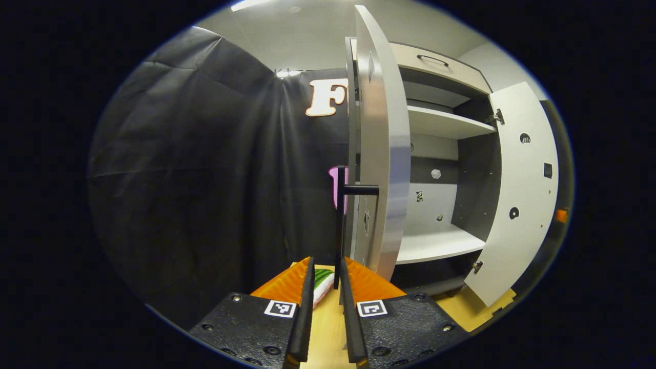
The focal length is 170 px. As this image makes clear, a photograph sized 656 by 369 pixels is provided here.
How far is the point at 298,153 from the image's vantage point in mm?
763

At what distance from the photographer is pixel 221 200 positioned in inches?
22.36

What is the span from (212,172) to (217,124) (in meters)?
0.23

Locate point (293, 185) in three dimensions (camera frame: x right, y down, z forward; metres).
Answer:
(-0.167, -0.008, 0.791)

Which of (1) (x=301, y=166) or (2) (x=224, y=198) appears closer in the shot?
(2) (x=224, y=198)

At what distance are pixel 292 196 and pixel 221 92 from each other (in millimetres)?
672

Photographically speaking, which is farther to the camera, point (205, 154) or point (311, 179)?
point (311, 179)

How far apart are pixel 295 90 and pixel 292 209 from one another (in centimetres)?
72.3

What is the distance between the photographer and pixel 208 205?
51.3 cm

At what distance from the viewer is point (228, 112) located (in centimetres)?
55.1

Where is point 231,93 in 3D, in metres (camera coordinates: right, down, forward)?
(-0.436, -0.487, 0.534)

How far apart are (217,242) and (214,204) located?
0.18 meters

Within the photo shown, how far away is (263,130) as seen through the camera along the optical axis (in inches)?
29.95

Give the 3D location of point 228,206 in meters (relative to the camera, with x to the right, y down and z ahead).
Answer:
(-0.416, 0.094, 0.598)

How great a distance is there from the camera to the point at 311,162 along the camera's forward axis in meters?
0.76

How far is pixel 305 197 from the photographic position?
78.9 cm

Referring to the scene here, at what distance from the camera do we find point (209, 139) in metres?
0.50

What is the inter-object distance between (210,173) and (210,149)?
0.357 ft

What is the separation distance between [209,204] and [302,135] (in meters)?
0.55

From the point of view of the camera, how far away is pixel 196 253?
17.19 inches
